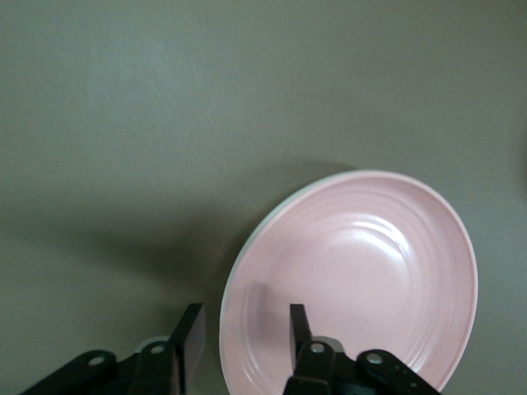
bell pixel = not visible
